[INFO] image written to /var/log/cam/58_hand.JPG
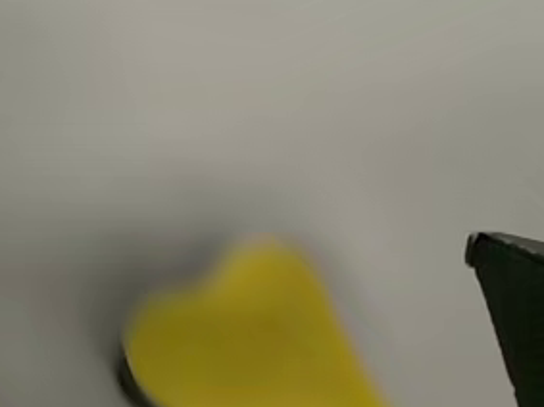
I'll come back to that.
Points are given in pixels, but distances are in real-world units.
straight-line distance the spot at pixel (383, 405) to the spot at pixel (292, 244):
3.4 cm
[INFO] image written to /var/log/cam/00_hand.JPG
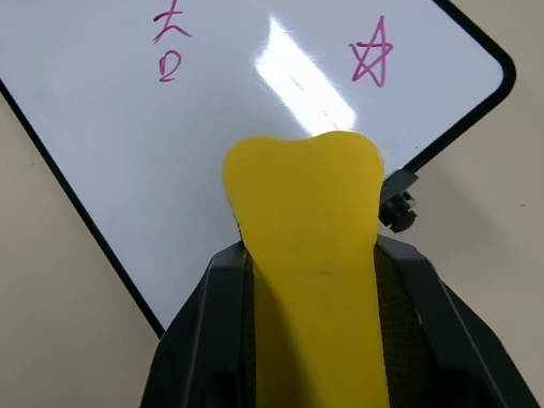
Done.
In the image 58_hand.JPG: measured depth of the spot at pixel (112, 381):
12.8 cm
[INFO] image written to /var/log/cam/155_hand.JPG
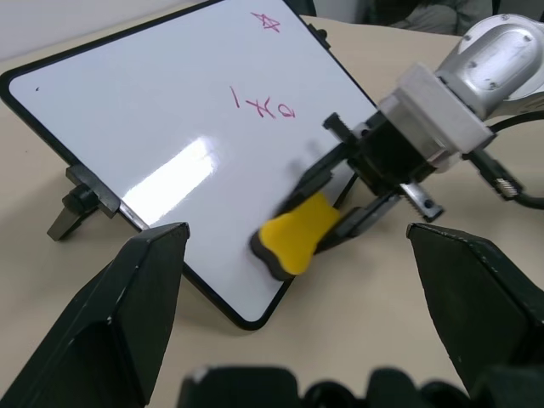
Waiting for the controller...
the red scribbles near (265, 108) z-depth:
26.9 cm
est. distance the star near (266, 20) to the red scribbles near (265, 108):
10.7 cm
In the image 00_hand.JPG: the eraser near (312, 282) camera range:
8.9 cm
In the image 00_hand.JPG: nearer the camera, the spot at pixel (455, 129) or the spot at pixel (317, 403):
the spot at pixel (317, 403)
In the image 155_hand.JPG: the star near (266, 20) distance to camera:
31.4 cm
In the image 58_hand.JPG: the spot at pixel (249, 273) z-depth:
14.8 cm
